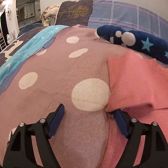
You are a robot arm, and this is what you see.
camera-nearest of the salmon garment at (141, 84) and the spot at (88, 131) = The spot at (88, 131)
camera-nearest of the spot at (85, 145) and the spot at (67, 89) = The spot at (85, 145)
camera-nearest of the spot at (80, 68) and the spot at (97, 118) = The spot at (97, 118)
